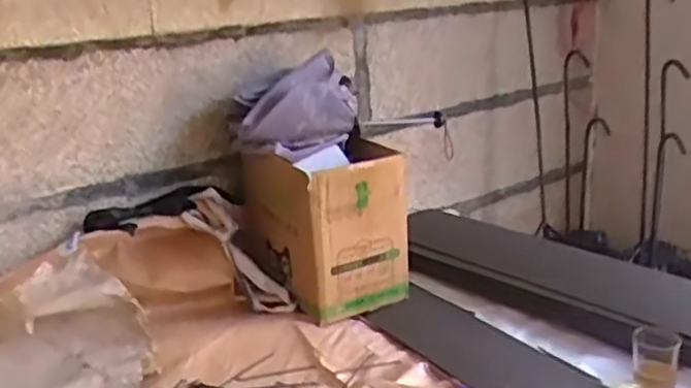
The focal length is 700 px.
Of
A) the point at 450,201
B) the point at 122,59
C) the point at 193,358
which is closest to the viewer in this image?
the point at 193,358

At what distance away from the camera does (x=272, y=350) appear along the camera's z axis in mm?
1017

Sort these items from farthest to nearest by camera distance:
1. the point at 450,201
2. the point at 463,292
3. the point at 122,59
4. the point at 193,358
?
the point at 450,201 → the point at 463,292 → the point at 122,59 → the point at 193,358

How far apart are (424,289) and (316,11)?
54.5 centimetres

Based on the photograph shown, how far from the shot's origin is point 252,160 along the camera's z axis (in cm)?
118.0

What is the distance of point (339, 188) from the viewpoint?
3.362ft

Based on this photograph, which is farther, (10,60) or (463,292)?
(463,292)

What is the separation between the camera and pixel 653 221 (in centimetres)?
173.0

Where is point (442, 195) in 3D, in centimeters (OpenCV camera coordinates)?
(23.9, 0.4, 171.9)

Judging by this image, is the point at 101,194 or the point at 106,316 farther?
the point at 101,194

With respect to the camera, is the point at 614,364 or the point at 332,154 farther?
the point at 332,154

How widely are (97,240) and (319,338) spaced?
15.20 inches

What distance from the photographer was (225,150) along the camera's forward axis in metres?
1.181

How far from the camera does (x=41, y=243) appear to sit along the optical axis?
1088mm

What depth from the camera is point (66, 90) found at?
3.437ft

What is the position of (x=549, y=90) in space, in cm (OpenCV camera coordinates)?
(49.7, -25.3, 171.2)

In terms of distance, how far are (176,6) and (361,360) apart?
0.605m

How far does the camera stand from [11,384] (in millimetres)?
958

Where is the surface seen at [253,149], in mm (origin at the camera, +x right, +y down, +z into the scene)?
(-152, -74, 1159)

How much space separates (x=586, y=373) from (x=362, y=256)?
358 millimetres

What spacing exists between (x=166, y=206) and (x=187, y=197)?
0.166 ft

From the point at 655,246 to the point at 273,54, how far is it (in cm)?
111.1

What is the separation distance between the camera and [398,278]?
113.0cm
